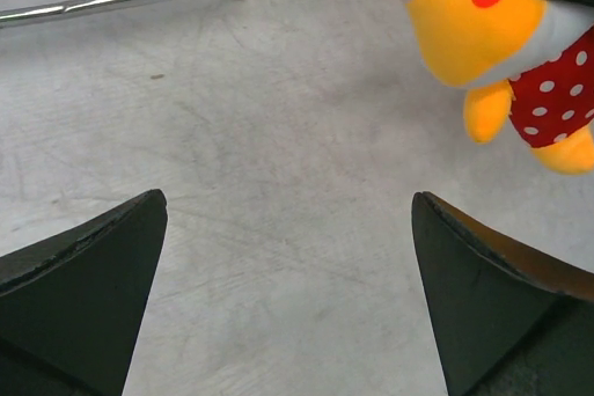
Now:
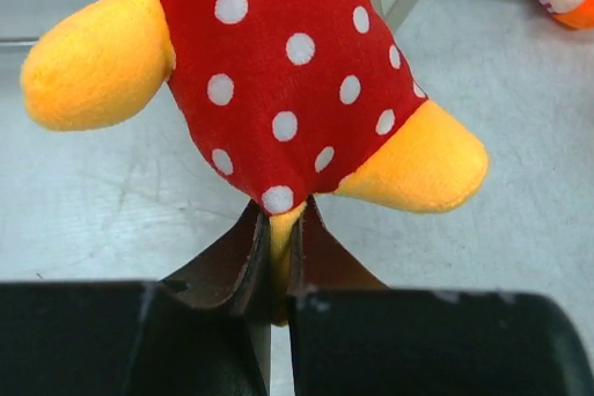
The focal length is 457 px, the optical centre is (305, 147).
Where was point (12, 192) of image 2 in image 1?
out of view
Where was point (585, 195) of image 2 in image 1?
hidden
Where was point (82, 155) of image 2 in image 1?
out of view
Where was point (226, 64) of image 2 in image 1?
moved
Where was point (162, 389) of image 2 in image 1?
on the gripper
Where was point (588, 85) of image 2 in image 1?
hidden
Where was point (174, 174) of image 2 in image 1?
[38, 166]
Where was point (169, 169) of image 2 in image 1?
[31, 162]
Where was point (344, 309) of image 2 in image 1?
on the gripper
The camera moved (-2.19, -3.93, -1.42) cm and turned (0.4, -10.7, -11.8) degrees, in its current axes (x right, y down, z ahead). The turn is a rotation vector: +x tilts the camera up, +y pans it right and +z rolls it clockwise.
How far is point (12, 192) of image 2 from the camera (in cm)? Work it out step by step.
Same point in image 1: out of view, so can't triangulate
Depth by eye ≈ 34.8 cm
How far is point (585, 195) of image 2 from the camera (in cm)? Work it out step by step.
Same point in image 1: hidden, so can't triangulate
Depth by eye ≈ 43.3 cm
